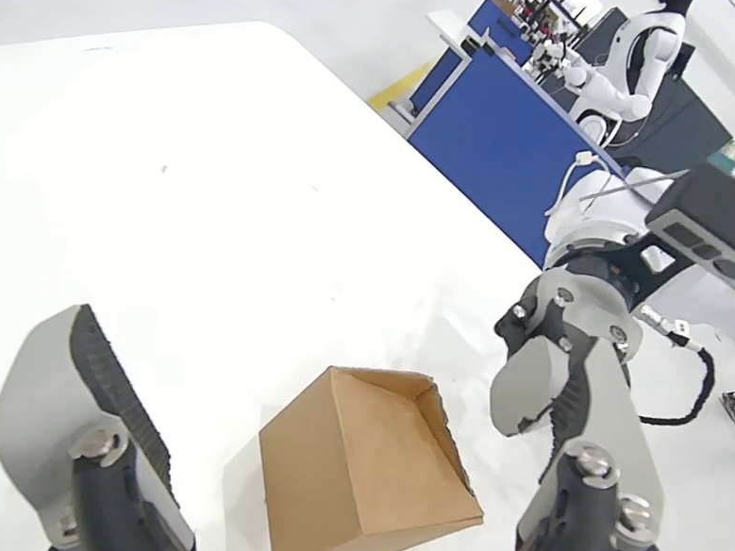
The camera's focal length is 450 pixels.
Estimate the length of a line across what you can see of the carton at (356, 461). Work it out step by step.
Real size ≈ 10.7 cm
Endpoints: (264, 493), (449, 430)
Size in the image = sqrt((449 - 264)^2 + (493 - 430)^2) = 195 px
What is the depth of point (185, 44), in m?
0.474
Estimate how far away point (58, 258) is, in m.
0.257
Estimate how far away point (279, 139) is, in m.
0.480
